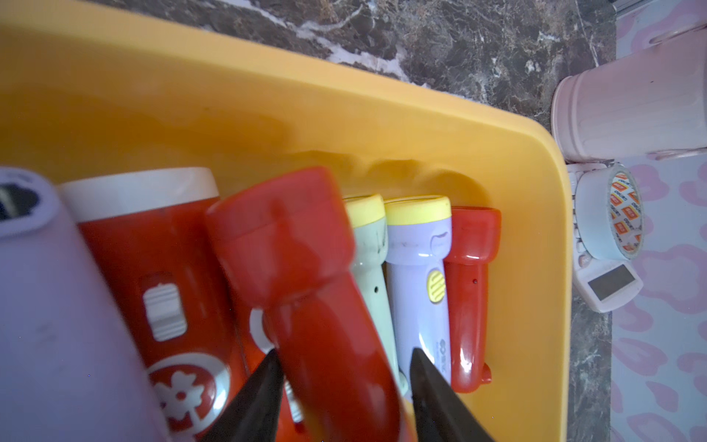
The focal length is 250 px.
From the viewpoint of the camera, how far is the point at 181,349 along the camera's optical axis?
0.09 metres

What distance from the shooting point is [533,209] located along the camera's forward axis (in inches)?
5.93

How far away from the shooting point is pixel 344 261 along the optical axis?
0.265ft

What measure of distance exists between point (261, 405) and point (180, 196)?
0.07 m

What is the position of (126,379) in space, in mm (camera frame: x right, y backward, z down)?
(-58, -65, 39)

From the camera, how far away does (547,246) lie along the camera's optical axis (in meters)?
0.15

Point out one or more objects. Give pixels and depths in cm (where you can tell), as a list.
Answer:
- pink pen cup (630, 115): 21.6 cm
- tape roll (611, 214)
- blurred red flashlight (291, 244): 7.4 cm

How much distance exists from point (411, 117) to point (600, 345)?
0.47 m

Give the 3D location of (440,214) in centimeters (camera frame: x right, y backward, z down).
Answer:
(5.0, -13.1, -0.2)

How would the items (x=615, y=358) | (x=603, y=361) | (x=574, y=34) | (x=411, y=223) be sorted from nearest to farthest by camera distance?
(x=411, y=223), (x=574, y=34), (x=603, y=361), (x=615, y=358)

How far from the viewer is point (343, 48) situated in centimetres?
15.4

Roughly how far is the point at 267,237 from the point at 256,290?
0.02 meters

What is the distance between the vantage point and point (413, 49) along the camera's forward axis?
177mm

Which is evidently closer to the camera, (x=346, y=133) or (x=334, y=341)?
(x=334, y=341)

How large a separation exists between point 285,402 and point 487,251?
0.14 meters

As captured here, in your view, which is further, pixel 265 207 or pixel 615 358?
pixel 615 358

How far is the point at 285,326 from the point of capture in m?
0.08

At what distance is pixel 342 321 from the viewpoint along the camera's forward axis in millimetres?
80
